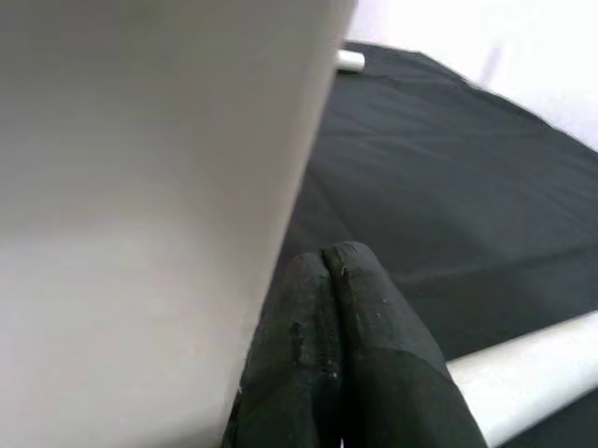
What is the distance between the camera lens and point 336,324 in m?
0.07

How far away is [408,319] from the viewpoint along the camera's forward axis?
67mm

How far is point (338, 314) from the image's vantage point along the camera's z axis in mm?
70

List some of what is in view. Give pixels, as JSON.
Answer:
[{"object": "white tabletop", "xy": [140, 187]}]

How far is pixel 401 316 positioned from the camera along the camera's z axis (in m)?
0.07

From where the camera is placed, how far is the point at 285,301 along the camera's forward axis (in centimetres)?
6.9

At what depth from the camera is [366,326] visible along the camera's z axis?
65mm

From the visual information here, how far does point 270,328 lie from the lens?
6.6 cm

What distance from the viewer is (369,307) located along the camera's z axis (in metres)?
0.07
